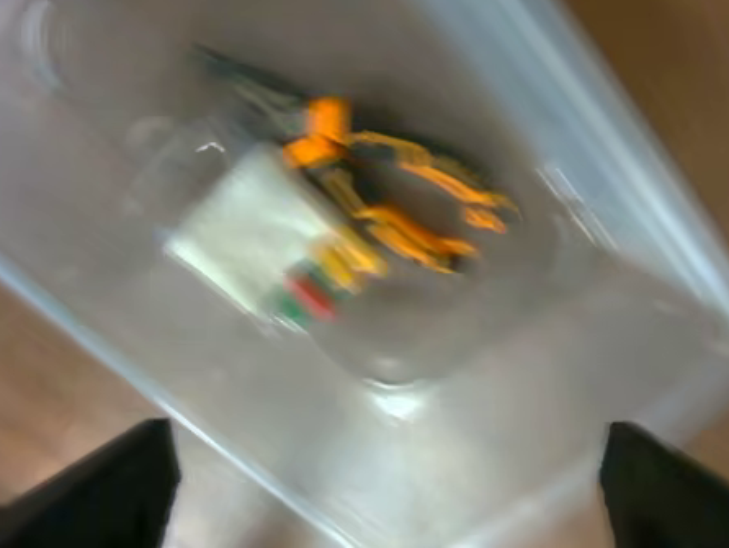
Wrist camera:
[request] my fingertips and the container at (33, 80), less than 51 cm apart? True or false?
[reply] True.
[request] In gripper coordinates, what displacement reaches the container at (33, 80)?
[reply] Left: 16.5 cm, then up: 4.2 cm, then forward: 18.5 cm.
